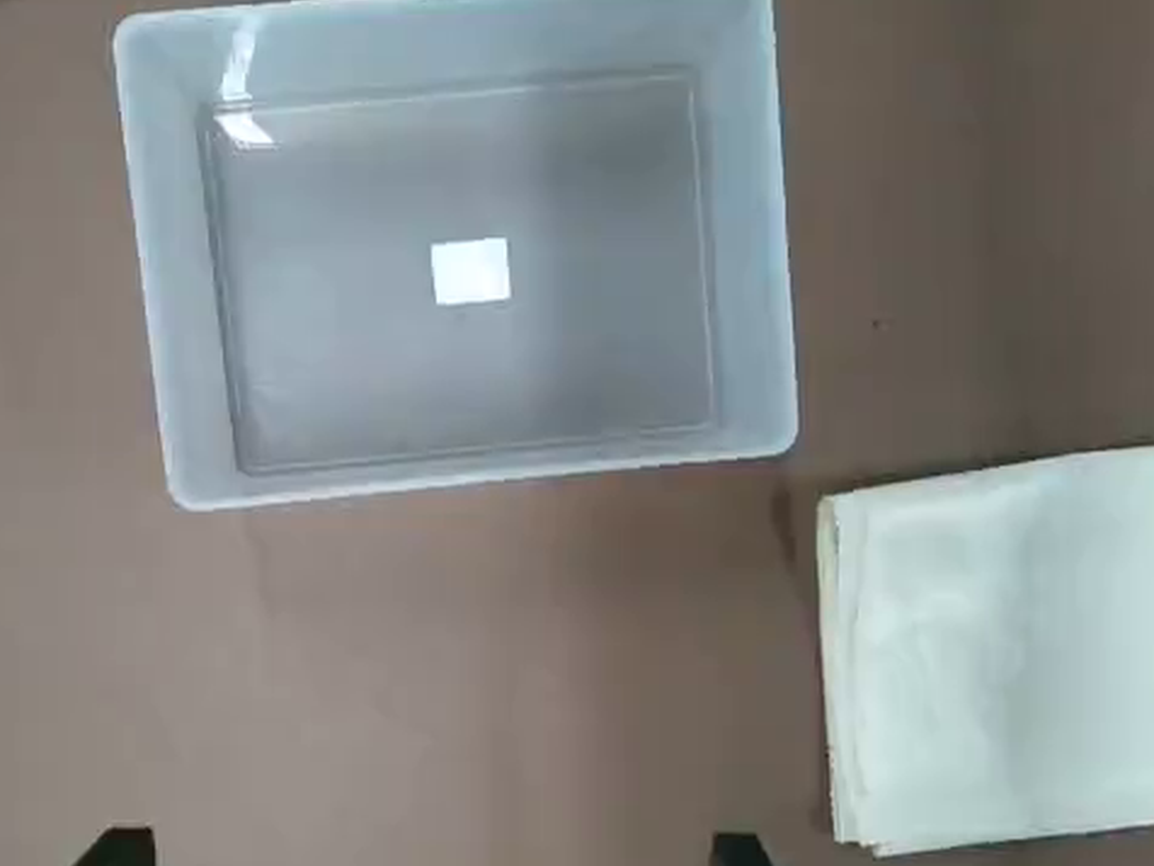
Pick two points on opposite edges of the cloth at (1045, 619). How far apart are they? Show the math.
True size: about 23.9 cm
Edges: (1032, 465), (1064, 832)
Size in the image = sqrt((1064 - 1032)^2 + (832 - 465)^2) = 368 px
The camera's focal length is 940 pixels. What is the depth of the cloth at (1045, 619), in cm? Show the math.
Depth = focal length * true size / size in the image = 940 * 23.9 / 368 = 61.0 cm
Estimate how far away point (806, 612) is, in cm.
59.7
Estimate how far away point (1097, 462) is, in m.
0.576
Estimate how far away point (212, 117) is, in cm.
55.3
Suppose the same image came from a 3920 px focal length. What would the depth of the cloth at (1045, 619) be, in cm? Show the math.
Depth = focal length * true size / size in the image = 3920 * 23.9 / 368 = 254.6 cm
